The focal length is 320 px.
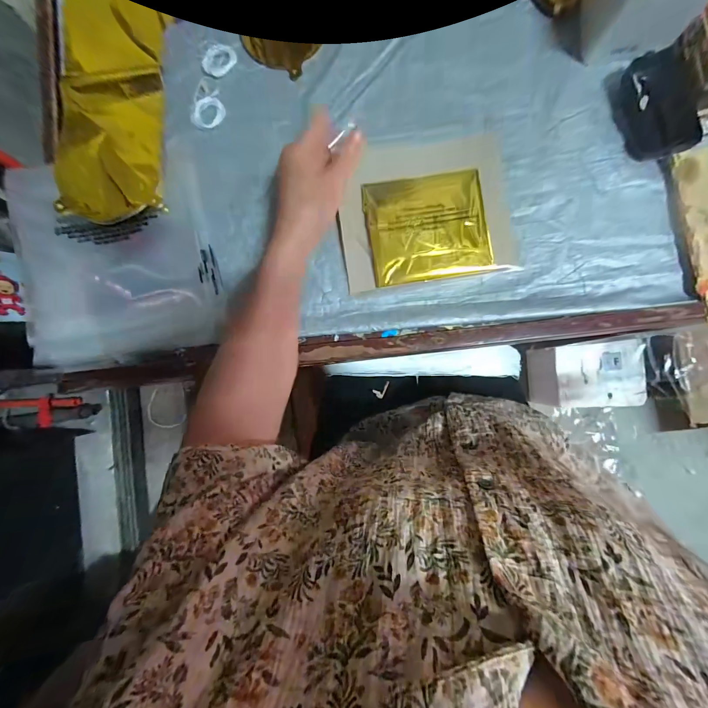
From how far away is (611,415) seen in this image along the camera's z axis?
103.8cm

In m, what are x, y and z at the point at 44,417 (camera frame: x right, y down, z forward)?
(-0.881, 0.180, 0.923)

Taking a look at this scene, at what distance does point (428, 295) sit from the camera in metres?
0.374

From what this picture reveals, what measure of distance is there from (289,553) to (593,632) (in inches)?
6.83

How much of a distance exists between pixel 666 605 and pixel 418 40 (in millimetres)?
580

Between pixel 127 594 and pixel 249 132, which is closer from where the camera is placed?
pixel 127 594

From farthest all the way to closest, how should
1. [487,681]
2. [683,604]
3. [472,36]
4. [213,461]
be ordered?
1. [472,36]
2. [213,461]
3. [683,604]
4. [487,681]

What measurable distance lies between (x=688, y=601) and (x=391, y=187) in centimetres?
40.0

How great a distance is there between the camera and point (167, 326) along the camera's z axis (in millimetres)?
385

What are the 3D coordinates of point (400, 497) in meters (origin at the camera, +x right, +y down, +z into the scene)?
(0.033, 0.103, 0.233)

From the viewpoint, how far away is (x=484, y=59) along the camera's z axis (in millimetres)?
398

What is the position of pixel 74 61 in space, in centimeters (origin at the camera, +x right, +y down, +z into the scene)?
(-36.5, -38.3, 42.4)

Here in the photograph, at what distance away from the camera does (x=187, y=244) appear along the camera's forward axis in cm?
38.9

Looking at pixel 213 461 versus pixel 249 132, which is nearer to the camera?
pixel 213 461

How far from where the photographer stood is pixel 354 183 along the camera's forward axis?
37.5cm

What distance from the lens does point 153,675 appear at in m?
0.150

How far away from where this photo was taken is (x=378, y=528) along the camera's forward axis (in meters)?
0.212

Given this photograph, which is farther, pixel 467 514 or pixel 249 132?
pixel 249 132

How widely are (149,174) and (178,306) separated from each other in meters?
0.169

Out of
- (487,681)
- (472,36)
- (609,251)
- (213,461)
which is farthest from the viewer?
(472,36)

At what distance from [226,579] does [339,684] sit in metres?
0.085

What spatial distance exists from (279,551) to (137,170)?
450mm

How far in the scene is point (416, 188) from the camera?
1.208 feet
